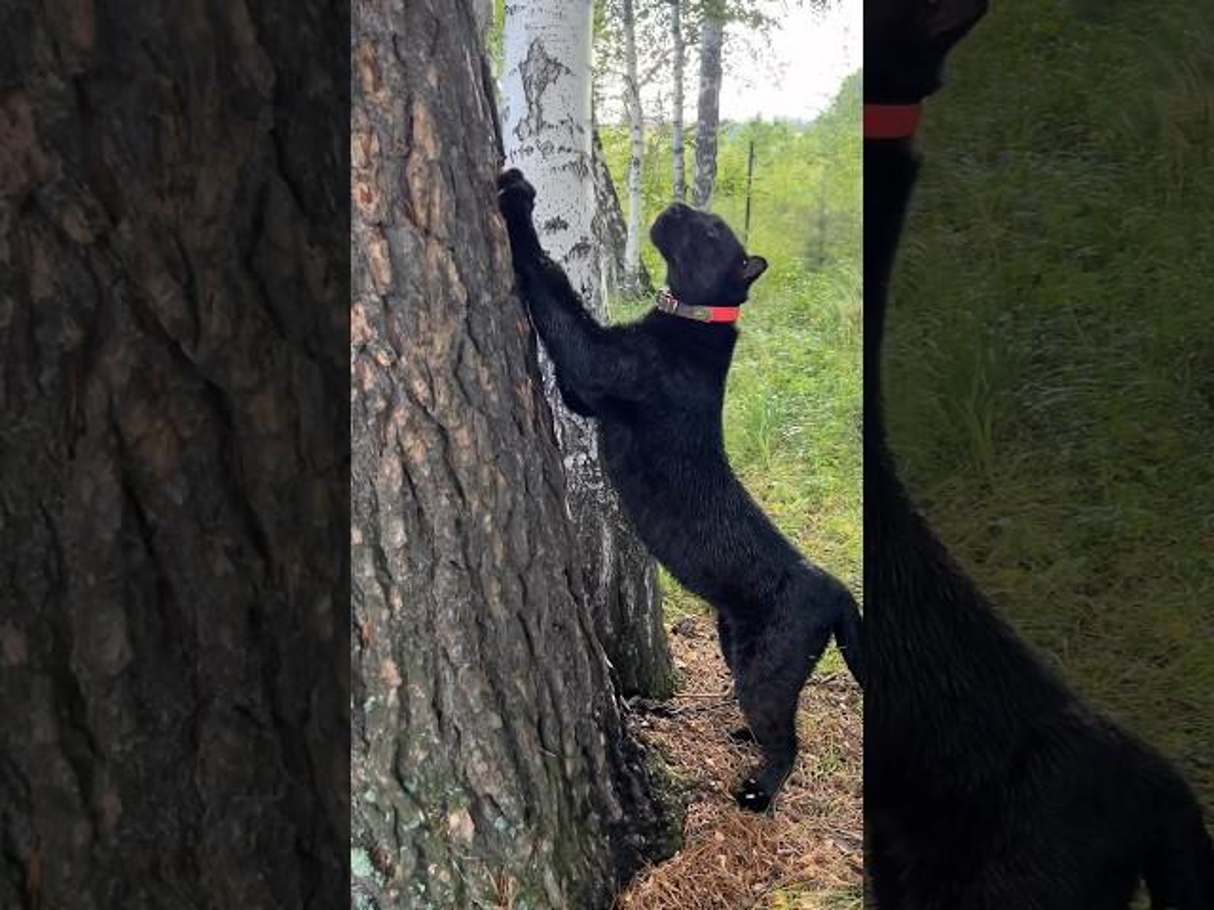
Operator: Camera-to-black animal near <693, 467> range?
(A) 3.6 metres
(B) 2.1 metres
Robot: A
